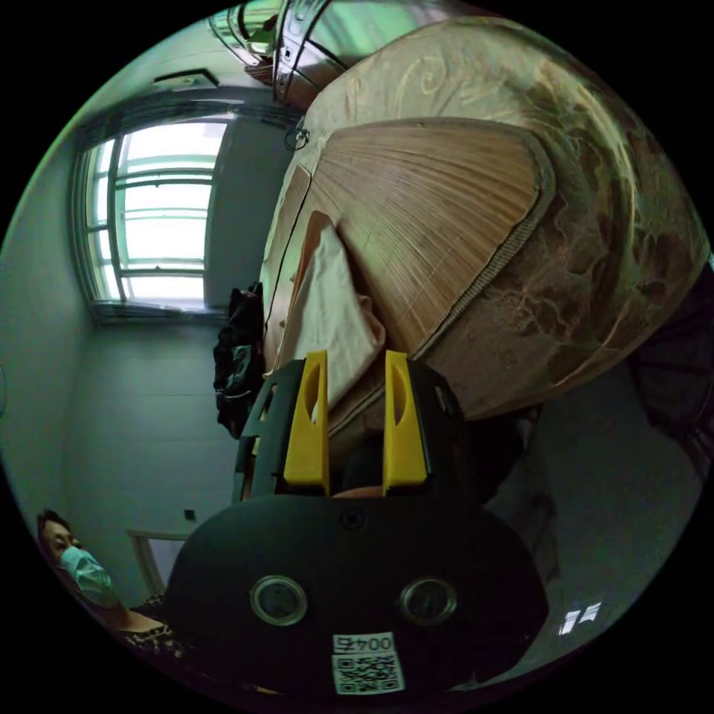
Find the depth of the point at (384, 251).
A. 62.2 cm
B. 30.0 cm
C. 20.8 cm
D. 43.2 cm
C. 20.8 cm
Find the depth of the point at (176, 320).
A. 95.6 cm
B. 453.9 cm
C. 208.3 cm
C. 208.3 cm
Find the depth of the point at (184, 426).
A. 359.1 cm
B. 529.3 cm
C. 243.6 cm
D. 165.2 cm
D. 165.2 cm
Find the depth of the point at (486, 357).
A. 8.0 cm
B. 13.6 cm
B. 13.6 cm
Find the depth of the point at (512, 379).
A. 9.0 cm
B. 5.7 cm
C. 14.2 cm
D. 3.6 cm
C. 14.2 cm
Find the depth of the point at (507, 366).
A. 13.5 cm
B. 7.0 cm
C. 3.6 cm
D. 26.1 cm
A. 13.5 cm
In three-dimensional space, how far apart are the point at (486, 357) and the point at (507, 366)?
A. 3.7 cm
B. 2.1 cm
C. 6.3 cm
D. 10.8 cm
B. 2.1 cm
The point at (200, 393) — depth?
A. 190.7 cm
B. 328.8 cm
A. 190.7 cm
